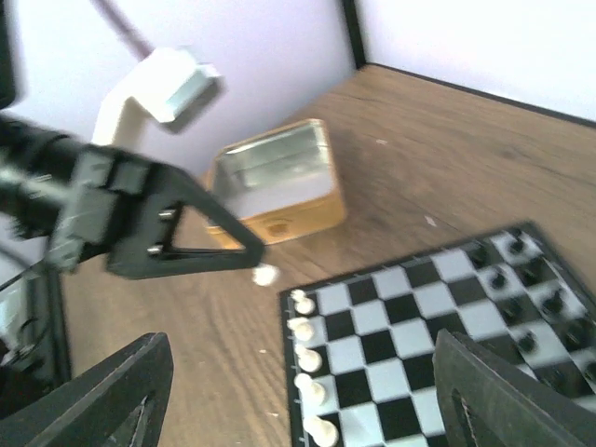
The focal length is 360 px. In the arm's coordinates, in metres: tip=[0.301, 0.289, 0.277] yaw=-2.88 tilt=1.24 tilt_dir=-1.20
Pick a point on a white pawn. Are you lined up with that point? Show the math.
White pawn: pixel (313, 391)
Spot straight below the gripper: below the image
Error right in the image ≈ -0.060 m
Error up in the image ≈ 0.079 m
Image right, in the arm's axes = (cos(yaw), sin(yaw)) = (cos(-2.88), sin(-2.88)) = (-0.966, -0.259)
Image up, in the arm's axes = (-sin(yaw), cos(yaw)) = (0.259, -0.966)
Move = error right × image right + error up × image up = -0.060 × (-0.966, -0.259) + 0.079 × (0.259, -0.966) = (0.078, -0.061) m
Target = tip + move = (0.301, 0.289) + (0.078, -0.061) = (0.379, 0.228) m
Length of the move = √(0.078² + (-0.061)²) = 0.099 m
Lined up (within 0.02 m)? 0.099 ≥ 0.02, so no
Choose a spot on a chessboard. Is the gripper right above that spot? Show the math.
Chessboard: pixel (499, 288)
Spot straight below the gripper: below the image
Error right in the image ≈ 0.122 m
Error up in the image ≈ 0.157 m
Image right, in the arm's axes = (cos(yaw), sin(yaw)) = (cos(-2.88), sin(-2.88)) = (-0.966, -0.259)
Image up, in the arm's axes = (-sin(yaw), cos(yaw)) = (0.259, -0.966)
Move = error right × image right + error up × image up = 0.122 × (-0.966, -0.259) + 0.157 × (0.259, -0.966) = (-0.077, -0.183) m
Target = tip + move = (0.301, 0.289) + (-0.077, -0.183) = (0.224, 0.106) m
Length of the move = √((-0.077)² + (-0.183)²) = 0.199 m
Lined up (within 0.02 m)? 0.199 ≥ 0.02, so no
